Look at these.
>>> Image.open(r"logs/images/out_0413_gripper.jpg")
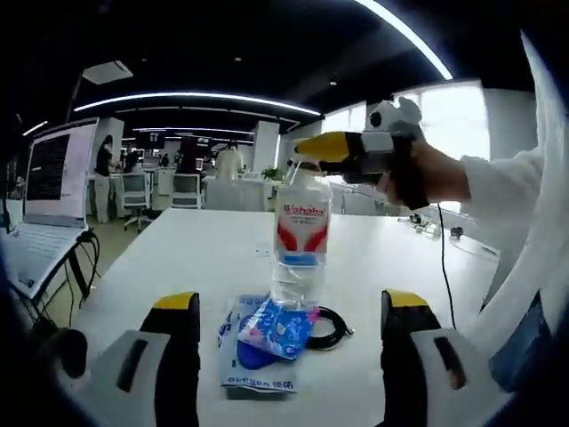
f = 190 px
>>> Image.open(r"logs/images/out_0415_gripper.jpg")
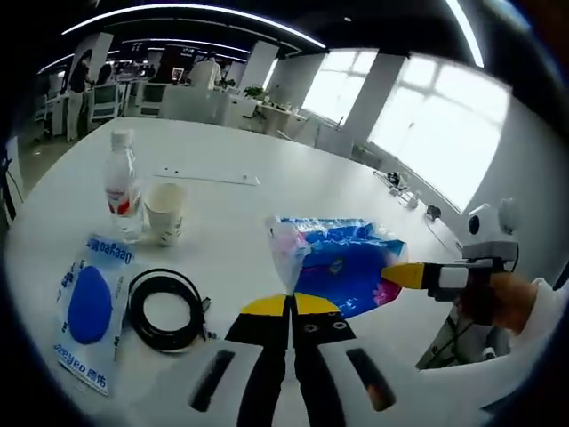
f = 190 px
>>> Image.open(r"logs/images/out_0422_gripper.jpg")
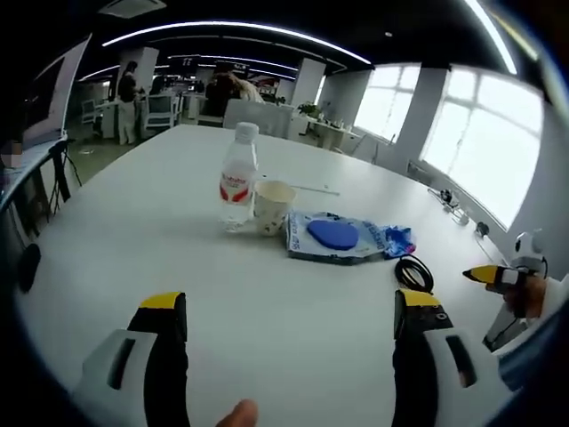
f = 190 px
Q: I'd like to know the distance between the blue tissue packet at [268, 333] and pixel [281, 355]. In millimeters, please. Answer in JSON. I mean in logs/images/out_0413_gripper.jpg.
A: {"estimate_mm": 42}
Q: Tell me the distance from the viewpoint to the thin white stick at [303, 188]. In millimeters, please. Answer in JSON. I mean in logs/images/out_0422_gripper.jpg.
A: {"estimate_mm": 534}
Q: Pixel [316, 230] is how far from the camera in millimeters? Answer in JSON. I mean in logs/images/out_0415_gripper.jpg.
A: {"estimate_mm": 169}
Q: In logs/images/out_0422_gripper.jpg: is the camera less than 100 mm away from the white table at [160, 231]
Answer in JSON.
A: {"estimate": false}
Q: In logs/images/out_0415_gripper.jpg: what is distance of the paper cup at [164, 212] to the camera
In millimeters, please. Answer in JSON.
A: {"estimate_mm": 208}
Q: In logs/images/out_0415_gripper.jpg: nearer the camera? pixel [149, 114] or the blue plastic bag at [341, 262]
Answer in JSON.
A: {"estimate": "blue plastic bag at [341, 262]"}
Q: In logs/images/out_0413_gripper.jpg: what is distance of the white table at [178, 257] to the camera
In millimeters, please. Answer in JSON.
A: {"estimate_mm": 495}
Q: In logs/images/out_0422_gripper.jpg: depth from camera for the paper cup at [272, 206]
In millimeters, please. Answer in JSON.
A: {"estimate_mm": 284}
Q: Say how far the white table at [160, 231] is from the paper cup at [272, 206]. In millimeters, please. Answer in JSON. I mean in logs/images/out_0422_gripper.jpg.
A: {"estimate_mm": 196}
